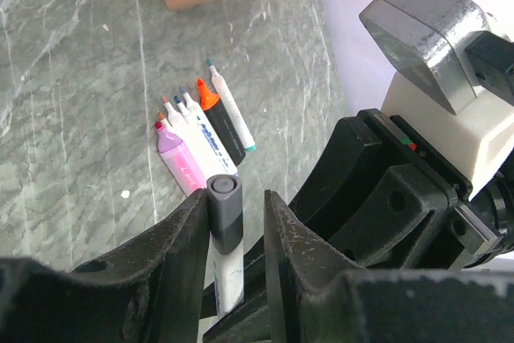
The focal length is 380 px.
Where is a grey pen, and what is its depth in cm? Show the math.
Location: (224, 183)
Edge pixels: (213, 245), (242, 244)
Size in pixels = √((242 − 213)² + (245 − 244)²) = 29 px
Actual size ≈ 1.1 cm
Distance = focal length × actual size / size in pixels = 380 × 1.1 / 29 = 14.4 cm
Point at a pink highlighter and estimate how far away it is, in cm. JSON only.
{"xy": [175, 152], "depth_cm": 32.5}
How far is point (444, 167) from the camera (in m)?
0.15
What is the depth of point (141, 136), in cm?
31.7
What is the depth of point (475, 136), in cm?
13.8
